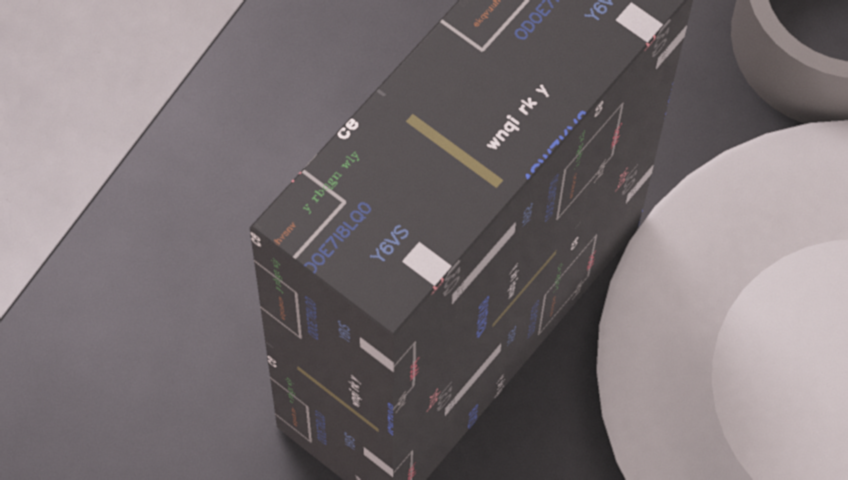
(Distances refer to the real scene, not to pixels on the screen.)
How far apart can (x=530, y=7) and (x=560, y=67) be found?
25mm

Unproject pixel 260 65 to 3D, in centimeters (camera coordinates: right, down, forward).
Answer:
(-7.1, -7.6, 102.2)

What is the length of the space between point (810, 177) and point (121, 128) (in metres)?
0.90

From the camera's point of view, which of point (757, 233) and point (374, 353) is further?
point (757, 233)

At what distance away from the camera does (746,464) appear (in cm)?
94.8

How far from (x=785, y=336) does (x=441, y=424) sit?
0.524ft

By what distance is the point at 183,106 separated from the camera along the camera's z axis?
101.3 centimetres

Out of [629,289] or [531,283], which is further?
[629,289]

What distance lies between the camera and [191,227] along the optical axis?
3.251ft

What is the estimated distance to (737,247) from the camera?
38.61 inches

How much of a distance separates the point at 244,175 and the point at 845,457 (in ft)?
0.91

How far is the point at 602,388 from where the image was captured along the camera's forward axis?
94.4 cm

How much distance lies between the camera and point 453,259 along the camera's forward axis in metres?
0.77

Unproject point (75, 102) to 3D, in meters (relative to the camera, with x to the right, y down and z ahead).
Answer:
(-0.266, -0.105, 1.800)

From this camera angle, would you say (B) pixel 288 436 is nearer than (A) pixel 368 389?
No

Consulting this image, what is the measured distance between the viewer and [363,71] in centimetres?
102.1

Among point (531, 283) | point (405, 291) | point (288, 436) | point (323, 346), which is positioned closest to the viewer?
point (405, 291)

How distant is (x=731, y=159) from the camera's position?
98.6cm

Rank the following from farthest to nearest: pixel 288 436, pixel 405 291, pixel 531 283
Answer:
pixel 288 436, pixel 531 283, pixel 405 291

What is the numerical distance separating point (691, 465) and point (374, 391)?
17.8 centimetres

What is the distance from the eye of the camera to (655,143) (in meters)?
0.91

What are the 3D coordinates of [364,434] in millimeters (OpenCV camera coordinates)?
(-22, 72, 871)

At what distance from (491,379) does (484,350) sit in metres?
0.05
